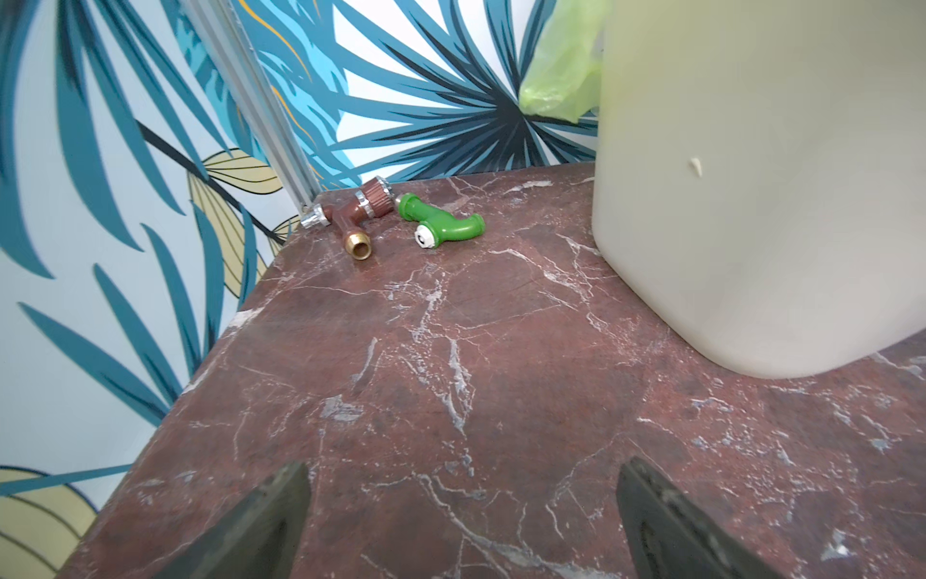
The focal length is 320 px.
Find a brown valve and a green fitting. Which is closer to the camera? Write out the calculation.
Brown valve: at (355, 214), depth ~ 36.1 cm
Green fitting: at (441, 227), depth ~ 31.8 cm
Depths: 31.8 < 36.1
Answer: green fitting
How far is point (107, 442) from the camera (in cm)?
26.0
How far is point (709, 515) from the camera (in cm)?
15.7
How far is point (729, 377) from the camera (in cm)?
19.7
